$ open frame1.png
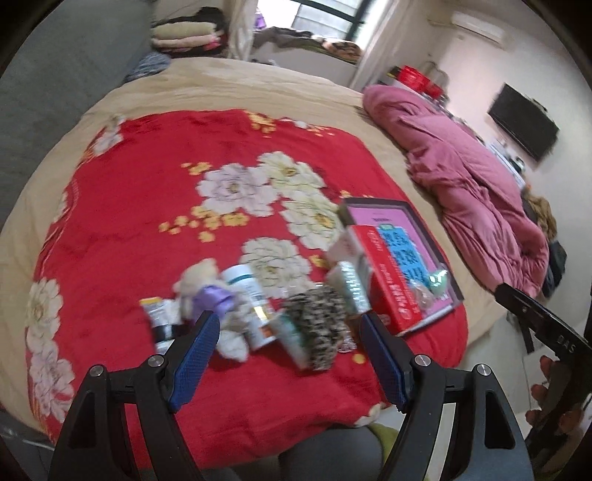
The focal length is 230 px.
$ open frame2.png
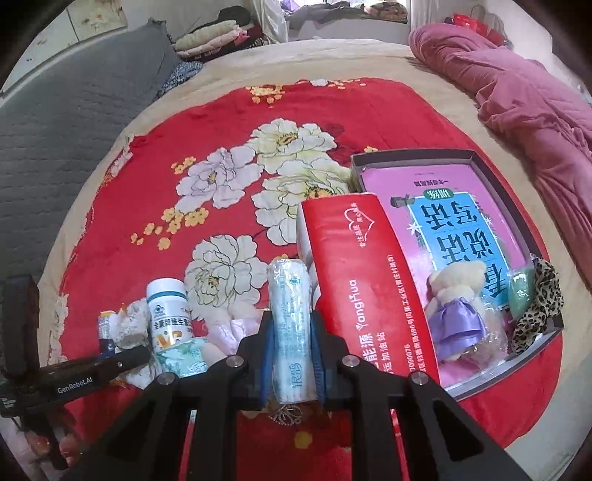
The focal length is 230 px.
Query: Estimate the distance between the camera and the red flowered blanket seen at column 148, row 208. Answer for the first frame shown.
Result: Approximately 34.2 cm
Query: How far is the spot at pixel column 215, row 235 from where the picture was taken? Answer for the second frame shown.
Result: Approximately 27.9 cm
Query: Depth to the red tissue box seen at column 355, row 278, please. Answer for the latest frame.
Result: Approximately 14.0 cm
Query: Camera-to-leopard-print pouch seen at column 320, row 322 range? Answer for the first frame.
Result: Approximately 24.3 cm
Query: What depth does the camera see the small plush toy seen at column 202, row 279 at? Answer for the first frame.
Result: Approximately 25.9 cm
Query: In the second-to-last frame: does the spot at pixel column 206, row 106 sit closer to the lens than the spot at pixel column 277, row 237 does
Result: No
